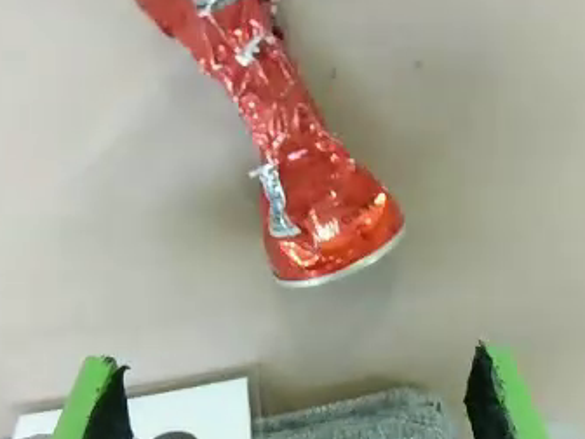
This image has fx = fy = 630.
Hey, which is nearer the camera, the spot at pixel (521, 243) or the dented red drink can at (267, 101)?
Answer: The dented red drink can at (267, 101)
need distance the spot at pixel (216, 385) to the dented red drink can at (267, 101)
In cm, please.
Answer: ~13.6 cm
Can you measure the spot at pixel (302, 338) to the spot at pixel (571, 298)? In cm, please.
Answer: ~12.6 cm
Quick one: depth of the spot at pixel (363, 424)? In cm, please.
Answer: ~25.2 cm
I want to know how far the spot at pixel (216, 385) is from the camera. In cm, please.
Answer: ~27.1 cm
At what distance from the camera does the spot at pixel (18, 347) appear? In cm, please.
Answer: ~26.4 cm
